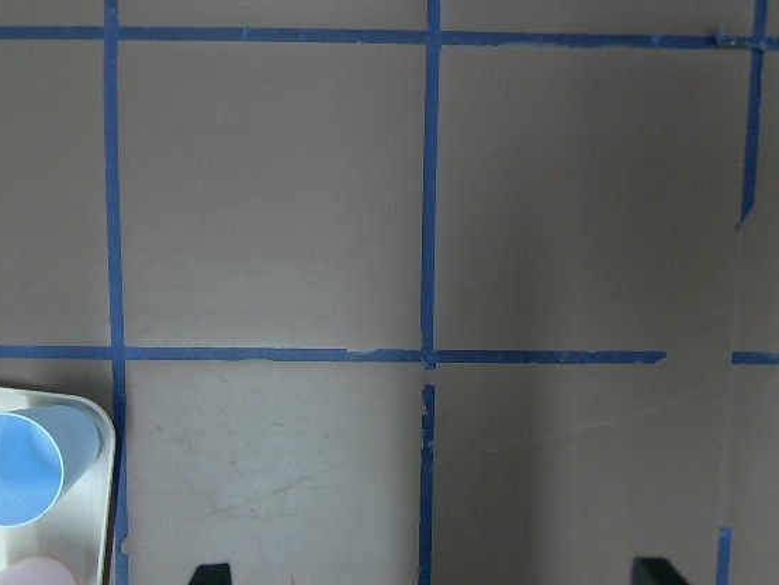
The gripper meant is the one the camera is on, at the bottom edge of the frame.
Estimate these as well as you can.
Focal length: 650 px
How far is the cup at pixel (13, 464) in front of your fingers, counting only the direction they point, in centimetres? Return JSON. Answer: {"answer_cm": 30.6}
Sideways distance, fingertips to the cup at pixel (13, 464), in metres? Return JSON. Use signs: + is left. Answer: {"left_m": 0.280}
